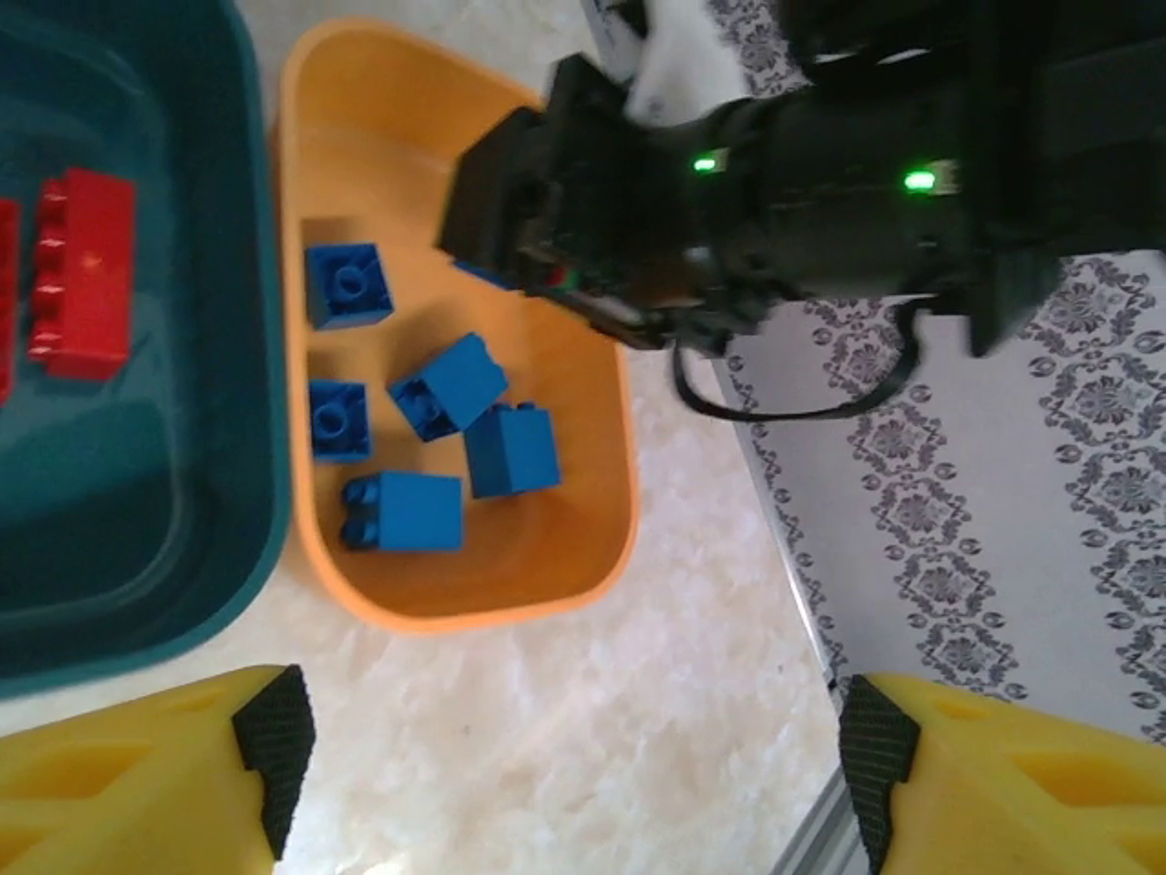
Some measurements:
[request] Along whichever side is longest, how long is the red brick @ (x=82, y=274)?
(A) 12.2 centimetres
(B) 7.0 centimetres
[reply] B
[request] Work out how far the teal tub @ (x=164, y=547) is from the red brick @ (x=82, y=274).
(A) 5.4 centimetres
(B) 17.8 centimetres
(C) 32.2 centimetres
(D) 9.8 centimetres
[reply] D
